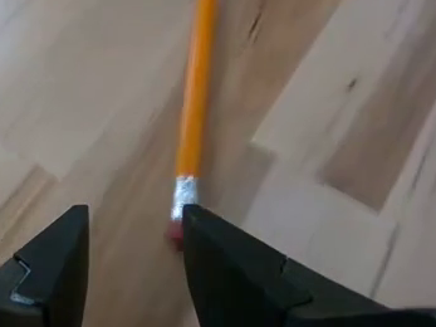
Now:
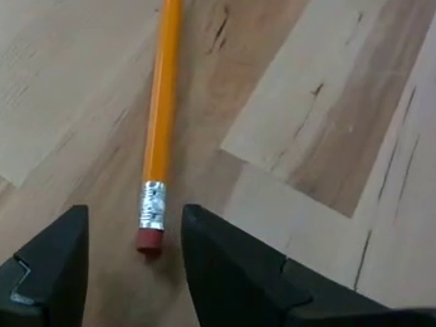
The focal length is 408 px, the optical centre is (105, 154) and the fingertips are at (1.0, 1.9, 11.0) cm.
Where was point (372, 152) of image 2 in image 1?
[405, 147]
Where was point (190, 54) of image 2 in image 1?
[223, 49]
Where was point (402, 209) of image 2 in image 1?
[433, 205]
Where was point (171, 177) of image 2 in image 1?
[203, 171]
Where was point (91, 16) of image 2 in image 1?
[127, 14]
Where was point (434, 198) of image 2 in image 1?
out of view
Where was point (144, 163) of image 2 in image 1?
[176, 157]
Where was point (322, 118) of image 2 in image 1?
[355, 113]
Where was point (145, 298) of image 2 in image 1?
[174, 286]
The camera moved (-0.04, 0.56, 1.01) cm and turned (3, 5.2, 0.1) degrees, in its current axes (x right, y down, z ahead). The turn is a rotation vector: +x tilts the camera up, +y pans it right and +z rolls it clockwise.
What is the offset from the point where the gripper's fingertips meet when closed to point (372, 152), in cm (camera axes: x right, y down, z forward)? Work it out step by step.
In image 1: (405, 147)
Lens distortion: small
With the camera's turn undone = (405, 147) rotated by (-3, -5.2, -0.1) degrees = (351, 168)
Disparity in x = 351 - 372 = -21 px
Pixels from centre = 351 - 105 = 246 px
Depth = (focal length × move right - pixels from centre × move ahead) / disparity = (408 × (-0.04) - 246 × 1.01) / (-21) = (-16.32 - 248.46) / (-21) = -264.78 / (-21) = 12.6 cm
Right of the camera = (x - centre x) × depth / focal length = (372 - 105) × 12.6 / 408 = 8.2 cm
Down from the camera = (y - centre y) × depth / focal length = (152 - 154) × 12.6 / 408 = -0.1 cm
From the fingertips = (right, down, depth) - fingertips = (8.2, -0.1, 12.6) - (1.0, 1.9, 11.0) = (7.2, -2.0, 1.6) cm
Between the fingers? no
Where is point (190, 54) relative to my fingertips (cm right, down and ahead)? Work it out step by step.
In image 1: (223, 49)
Lens distortion: small
With the camera's turn undone = (223, 49) rotated by (-3, -5.2, -0.1) degrees = (182, 73)
Disparity in y = 73 - 54 = 19 px
Pixels from centre = 73 - 154 = -81 px
Depth = (focal length × move down - pixels from centre × move ahead) / disparity = (408 × 0.56 - (-81) × 1.01) / 19 = (228.48 - (-81.81)) / 19 = 310.29 / 19 = 16.3 cm
Right of the camera = (x - centre x) × depth / focal length = (190 - 105) × 16.3 / 408 = 3.4 cm
Down from the camera = (y - centre y) × depth / focal length = (54 - 154) × 16.3 / 408 = -4.0 cm
From the fingertips = (right, down, depth) - fingertips = (3.4, -4.0, 16.3) - (1.0, 1.9, 11.0) = (2.4, -5.9, 5.3) cm
Between the fingers? no
